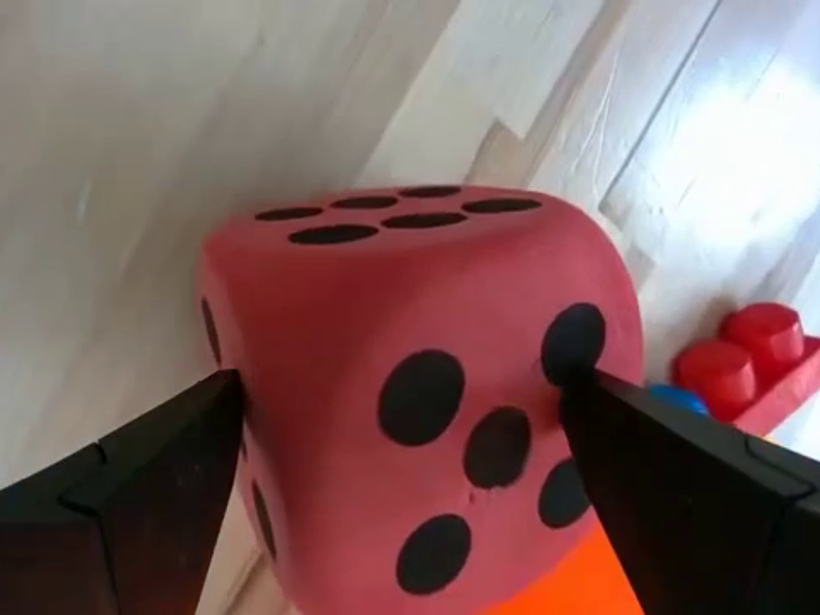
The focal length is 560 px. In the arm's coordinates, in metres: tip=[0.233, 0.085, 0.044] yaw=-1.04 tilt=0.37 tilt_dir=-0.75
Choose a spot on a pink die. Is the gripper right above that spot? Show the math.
Pink die: pixel (417, 376)
Going straight down, the gripper lands at: (413, 398)
Error right in the image ≈ -0.010 m
Error up in the image ≈ 0.014 m
Image right, in the arm's axes = (cos(yaw), sin(yaw)) = (cos(-1.04), sin(-1.04)) = (0.506, -0.862)
Image up, in the arm's axes = (-sin(yaw), cos(yaw)) = (0.862, 0.506)
Move = error right × image right + error up × image up = -0.010 × (0.506, -0.862) + 0.014 × (0.862, 0.506) = (0.007, 0.016) m
Goal = tip + move = (0.233, 0.085) + (0.007, 0.016) = (0.240, 0.101) m
Distance to move = √(0.007² + 0.016²) = 0.017 m
Lined up (within 0.02 m)? 0.017 < 0.02, so yes
